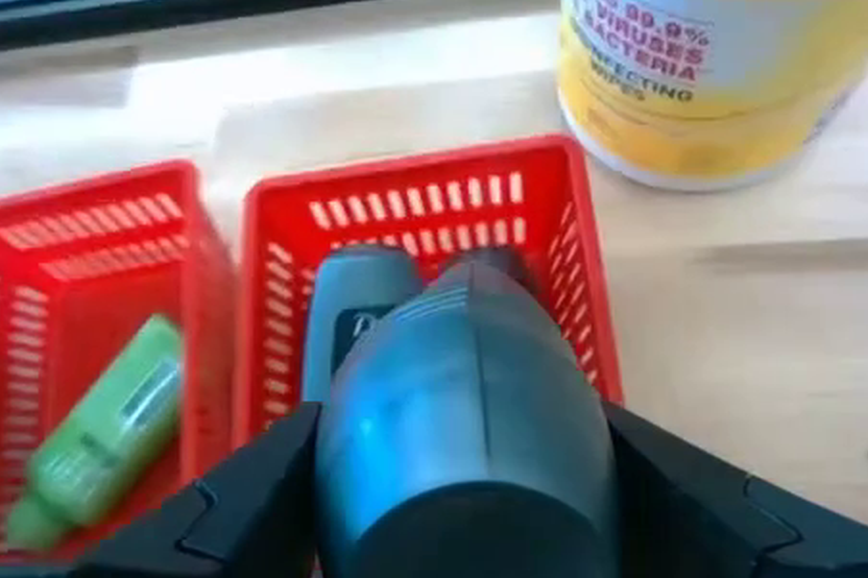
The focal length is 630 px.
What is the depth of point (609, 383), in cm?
17.5
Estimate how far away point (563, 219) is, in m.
0.22
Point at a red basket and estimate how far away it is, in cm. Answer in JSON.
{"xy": [442, 204], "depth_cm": 22.7}
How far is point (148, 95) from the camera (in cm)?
31.9
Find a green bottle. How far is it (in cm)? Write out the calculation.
Location: (110, 438)
Opposite edges: (68, 416), (140, 477)
Size in pixels = sqrt((140 - 68)**2 + (477 - 416)**2) = 94 px
True size ~ 3.6 cm
Depth = focal length * true size / size in pixels = 630 * 3.6 / 94 = 24.1 cm
